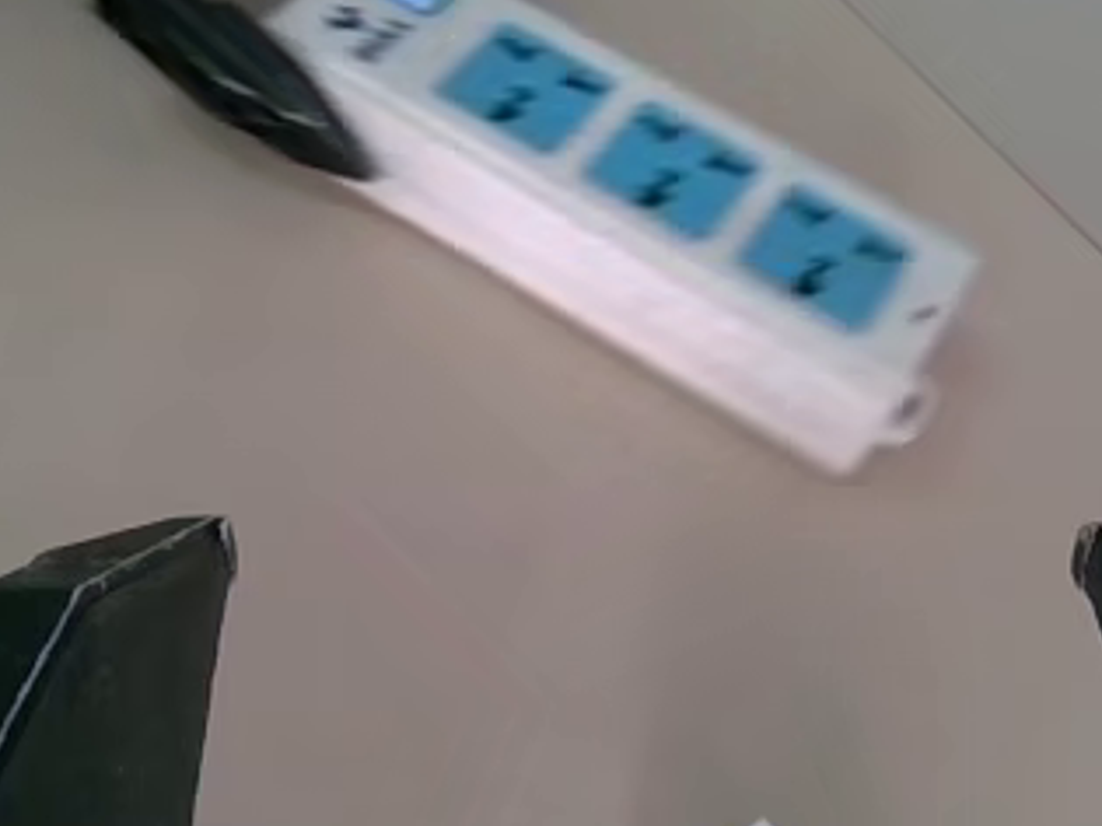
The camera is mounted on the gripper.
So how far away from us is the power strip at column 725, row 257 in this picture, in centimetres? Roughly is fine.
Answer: 32 cm.
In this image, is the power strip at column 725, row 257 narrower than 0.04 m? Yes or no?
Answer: No.
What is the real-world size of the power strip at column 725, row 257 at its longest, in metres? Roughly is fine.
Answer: 0.18 m.
